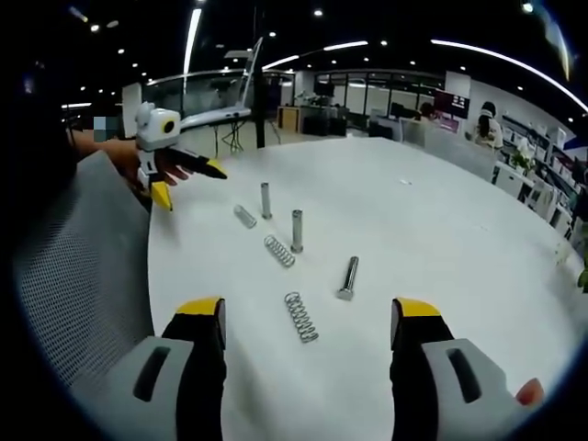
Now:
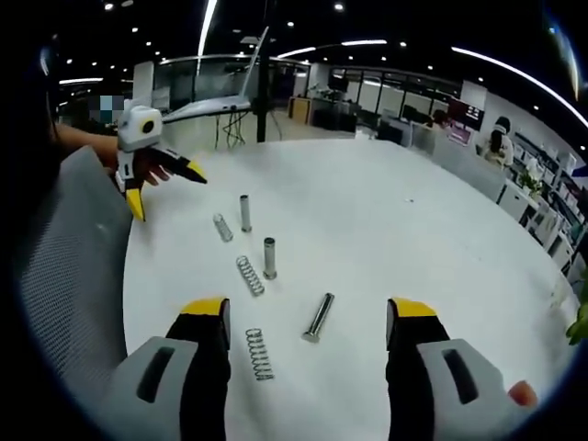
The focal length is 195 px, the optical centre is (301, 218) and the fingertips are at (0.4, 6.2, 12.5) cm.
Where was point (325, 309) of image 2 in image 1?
[354, 269]
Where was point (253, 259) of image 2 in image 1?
[279, 238]
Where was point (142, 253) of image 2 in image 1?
[167, 246]
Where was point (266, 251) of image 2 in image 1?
[294, 224]
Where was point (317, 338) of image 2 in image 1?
[351, 294]
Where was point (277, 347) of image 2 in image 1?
[315, 307]
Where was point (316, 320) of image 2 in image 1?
[348, 277]
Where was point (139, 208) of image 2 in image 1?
[165, 197]
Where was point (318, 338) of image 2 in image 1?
[352, 294]
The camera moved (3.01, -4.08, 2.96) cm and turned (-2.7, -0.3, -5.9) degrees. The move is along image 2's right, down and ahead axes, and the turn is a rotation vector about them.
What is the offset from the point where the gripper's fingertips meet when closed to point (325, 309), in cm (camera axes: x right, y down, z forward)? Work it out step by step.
Match in image 1: (354, 269)
Lens distortion: too large to triangulate
Depth by eye ~ 18.9 cm
Right of the camera ~ 2.6 cm
Down from the camera ~ 9.5 cm
From the fingertips = (right, down, depth) - fingertips = (2.6, 9.5, 18.9) - (0.4, 6.2, 12.5) = (2.2, 3.3, 6.4) cm
Would closing now pinch that exact spot? no
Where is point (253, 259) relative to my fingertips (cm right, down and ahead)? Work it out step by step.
Match in image 1: (279, 238)
Lens distortion: small
With the camera's turn undone = (279, 238) rotated by (2.7, 0.3, 5.9) degrees = (279, 226)
Parallax in y = 226 - 259 = -33 px
Pixels from centre = 226 - 218 = 8 px
Depth = (focal length * move down - pixels from centre * move ahead) / parallax = (195 * (-4.08) - 8 * 2.96) / (-33) = (-795.6 - 23.68) / (-33) = -819.28 / (-33) = 24.8 cm
Right of the camera ~ -6.3 cm
Down from the camera ~ 5.4 cm
From the fingertips = (right, down, depth) - fingertips = (-6.3, 5.4, 24.8) - (0.4, 6.2, 12.5) = (-6.7, -0.8, 12.3) cm
Would closing now pinch that exact spot? no
